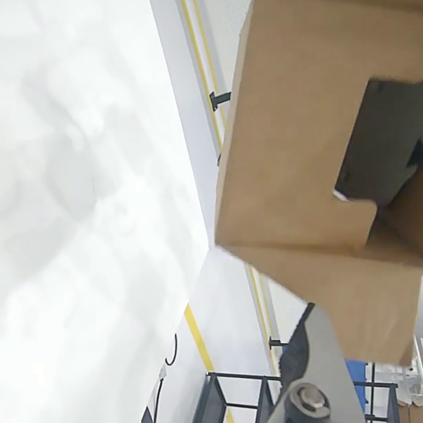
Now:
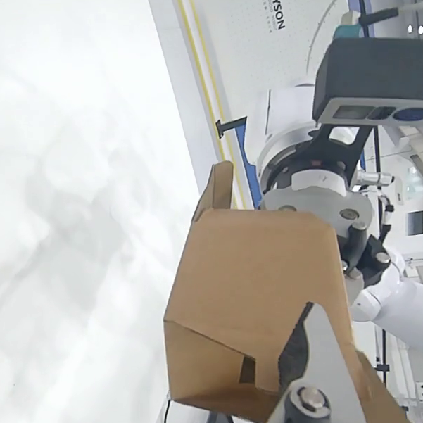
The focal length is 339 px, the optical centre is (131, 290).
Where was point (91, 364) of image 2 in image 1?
[74, 352]
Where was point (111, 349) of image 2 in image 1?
[97, 336]
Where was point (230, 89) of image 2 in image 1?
[224, 59]
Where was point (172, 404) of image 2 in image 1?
[164, 383]
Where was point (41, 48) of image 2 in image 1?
out of view
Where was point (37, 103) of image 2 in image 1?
[6, 59]
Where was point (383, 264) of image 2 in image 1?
moved
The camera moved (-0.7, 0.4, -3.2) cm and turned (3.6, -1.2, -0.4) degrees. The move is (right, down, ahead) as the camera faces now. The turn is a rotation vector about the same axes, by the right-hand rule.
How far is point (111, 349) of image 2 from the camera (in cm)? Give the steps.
Match in image 1: (97, 336)
Lens distortion: small
Without the rotation = (97, 336) rotated by (-3.6, 1.2, 0.4) degrees = (103, 358)
Disparity in y = 358 − 349 = 9 px, too small to triangulate
Depth by eye ≈ 42.0 cm
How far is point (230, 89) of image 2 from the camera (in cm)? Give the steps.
Match in image 1: (224, 59)
Lens distortion: too large to triangulate
Depth by eye ≈ 268.3 cm
